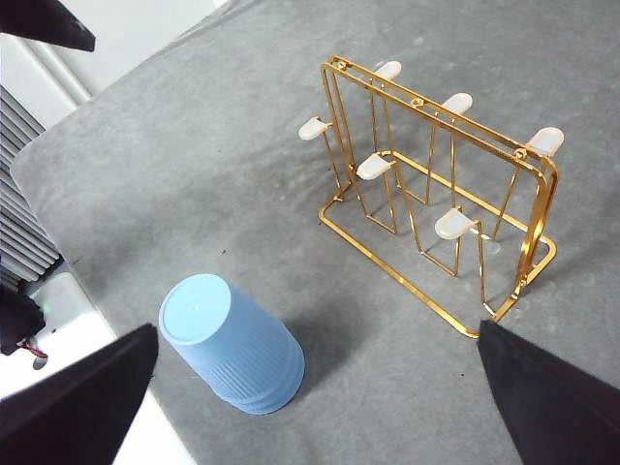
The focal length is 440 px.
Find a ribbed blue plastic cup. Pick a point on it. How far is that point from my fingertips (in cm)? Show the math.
Where the fingertips would meet: pixel (321, 336), depth ~ 12.3 cm
Ribbed blue plastic cup: pixel (233, 343), depth ~ 32.9 cm
Ahead = object depth - fingertip depth = 32.9 - 12.3 = 20.6 cm
Right of the fingertips ~ -6.4 cm
Down from the fingertips ~ 5.5 cm
Total distance = sqrt(ahead**2 + right**2 + down**2) = sqrt(20.6**2 + (-6.4)**2 + 5.5**2) = 22.3 cm
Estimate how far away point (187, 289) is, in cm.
33.7
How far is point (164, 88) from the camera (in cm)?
76.5
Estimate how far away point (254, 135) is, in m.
0.637
